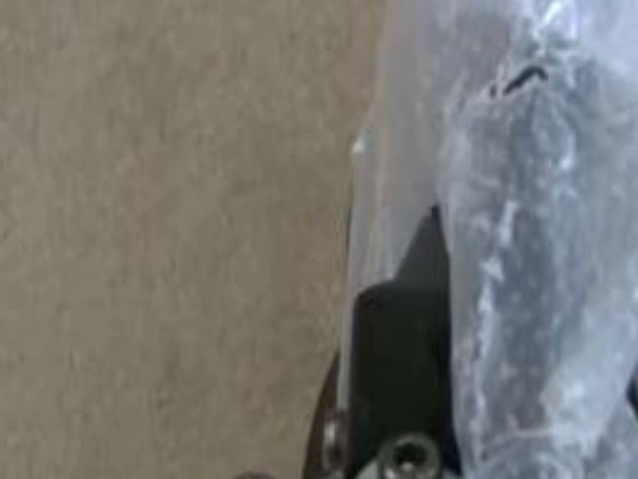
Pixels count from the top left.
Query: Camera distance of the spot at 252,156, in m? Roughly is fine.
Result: 0.45 metres
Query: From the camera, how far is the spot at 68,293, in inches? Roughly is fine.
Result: 17 inches
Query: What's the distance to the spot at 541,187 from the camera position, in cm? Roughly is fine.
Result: 10 centimetres
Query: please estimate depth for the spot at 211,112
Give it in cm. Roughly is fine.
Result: 46 centimetres
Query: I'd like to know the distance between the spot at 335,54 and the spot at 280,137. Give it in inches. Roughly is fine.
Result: 2 inches
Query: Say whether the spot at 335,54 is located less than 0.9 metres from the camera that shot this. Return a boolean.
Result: true
